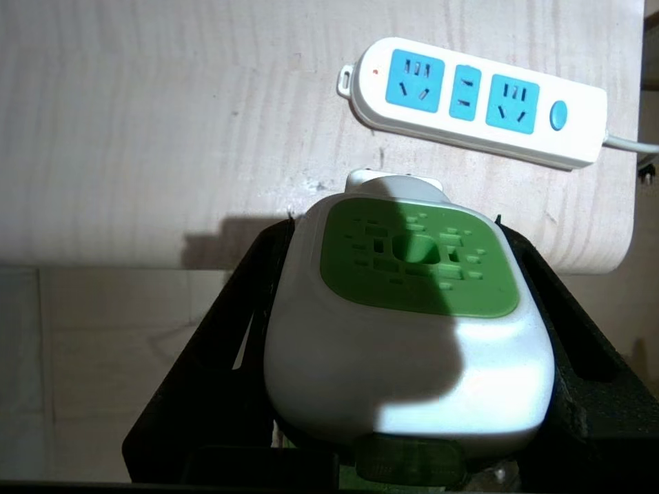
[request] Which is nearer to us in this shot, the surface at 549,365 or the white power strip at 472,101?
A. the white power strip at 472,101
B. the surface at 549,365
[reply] B.
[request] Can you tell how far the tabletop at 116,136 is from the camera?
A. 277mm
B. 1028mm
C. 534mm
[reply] A.
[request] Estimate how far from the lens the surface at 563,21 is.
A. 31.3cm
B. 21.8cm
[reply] A.
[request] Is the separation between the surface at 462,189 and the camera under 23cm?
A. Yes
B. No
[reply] B.
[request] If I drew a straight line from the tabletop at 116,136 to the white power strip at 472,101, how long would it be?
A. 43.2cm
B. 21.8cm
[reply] B.
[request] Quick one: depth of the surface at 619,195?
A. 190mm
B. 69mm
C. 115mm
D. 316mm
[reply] D.
